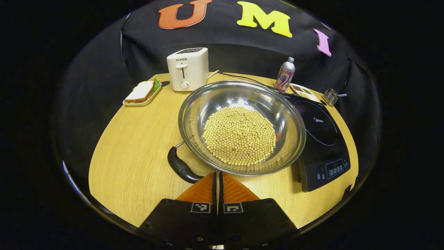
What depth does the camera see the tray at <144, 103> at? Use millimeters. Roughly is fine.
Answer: 298
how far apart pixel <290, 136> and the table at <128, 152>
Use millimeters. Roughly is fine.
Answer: 383
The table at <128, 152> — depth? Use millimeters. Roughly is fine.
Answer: 196
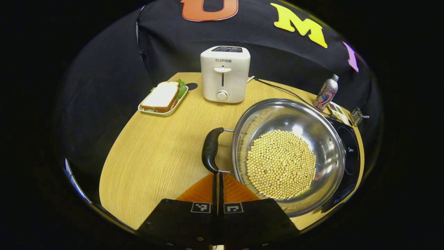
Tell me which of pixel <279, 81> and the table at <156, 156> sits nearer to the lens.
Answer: table at <156, 156>
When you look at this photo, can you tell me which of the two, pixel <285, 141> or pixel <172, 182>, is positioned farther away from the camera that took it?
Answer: pixel <285, 141>
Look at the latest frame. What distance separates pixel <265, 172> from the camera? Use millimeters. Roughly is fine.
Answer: 191
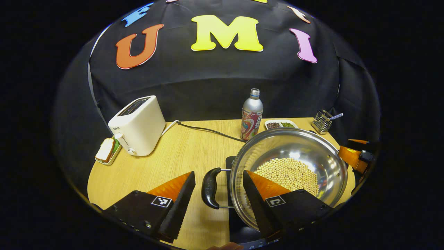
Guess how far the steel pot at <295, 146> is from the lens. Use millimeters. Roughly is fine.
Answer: 222
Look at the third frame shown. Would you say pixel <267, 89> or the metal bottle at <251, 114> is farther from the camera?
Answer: pixel <267, 89>
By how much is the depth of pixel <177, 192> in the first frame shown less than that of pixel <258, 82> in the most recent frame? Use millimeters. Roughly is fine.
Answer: 348
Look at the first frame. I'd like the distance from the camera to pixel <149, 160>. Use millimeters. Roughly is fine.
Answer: 196
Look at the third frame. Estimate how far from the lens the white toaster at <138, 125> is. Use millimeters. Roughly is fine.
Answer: 263
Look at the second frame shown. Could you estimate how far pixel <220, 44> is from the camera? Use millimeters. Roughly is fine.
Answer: 382
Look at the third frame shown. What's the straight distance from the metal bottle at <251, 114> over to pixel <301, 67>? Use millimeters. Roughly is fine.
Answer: 514
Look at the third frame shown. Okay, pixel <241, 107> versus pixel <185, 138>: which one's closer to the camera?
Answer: pixel <185, 138>
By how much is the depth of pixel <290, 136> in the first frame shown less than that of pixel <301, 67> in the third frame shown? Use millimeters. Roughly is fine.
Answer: 207
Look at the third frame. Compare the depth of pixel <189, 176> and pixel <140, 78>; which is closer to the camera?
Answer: pixel <189, 176>
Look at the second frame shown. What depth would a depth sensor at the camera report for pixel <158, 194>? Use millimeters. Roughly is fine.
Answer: 147
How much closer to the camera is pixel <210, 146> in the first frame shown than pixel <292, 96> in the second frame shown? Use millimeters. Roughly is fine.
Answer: 130
